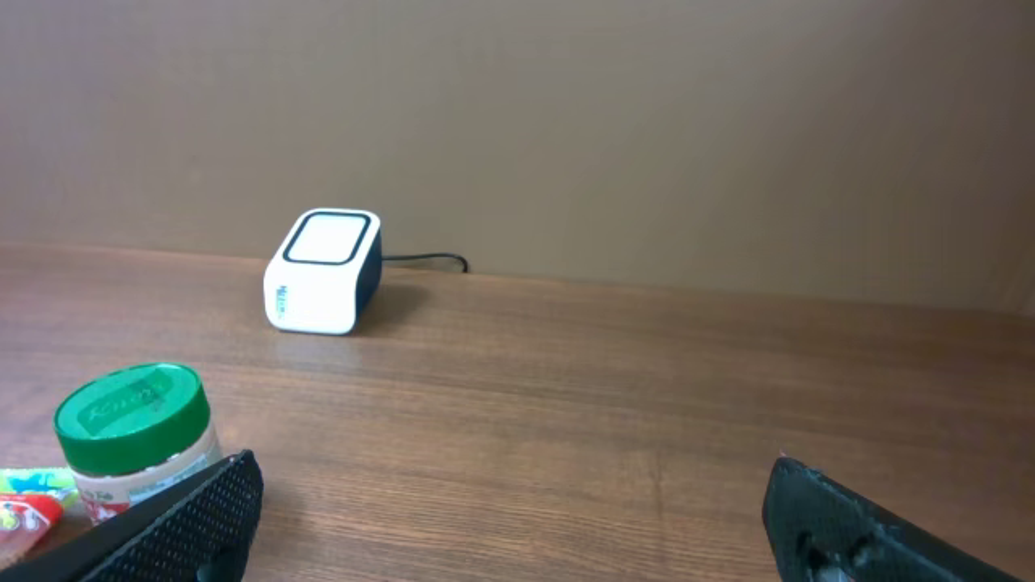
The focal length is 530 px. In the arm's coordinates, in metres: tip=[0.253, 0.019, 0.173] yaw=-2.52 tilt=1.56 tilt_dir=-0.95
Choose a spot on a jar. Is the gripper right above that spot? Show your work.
Jar: at (135, 429)
Going straight down, the gripper lands: below the picture
Gap right in the picture: about -0.179 m
Gap up in the picture: about 0.126 m
Picture right, in the arm's axes = (cos(yaw), sin(yaw)) = (cos(-2.52), sin(-2.52)) = (-0.813, -0.582)
Picture up, in the arm's axes = (-sin(yaw), cos(yaw)) = (0.582, -0.813)
Move = gap right * picture right + gap up * picture up = -0.179 * (-0.813, -0.582) + 0.126 * (0.582, -0.813) = (0.219, 0.002) m
Target = tip + move = (0.253, 0.019) + (0.219, 0.002) = (0.472, 0.021) m
Length of the move = sqrt(0.219^2 + 0.002^2) = 0.219 m
Lined up (within 0.02 m)? 0.219 >= 0.02, so no
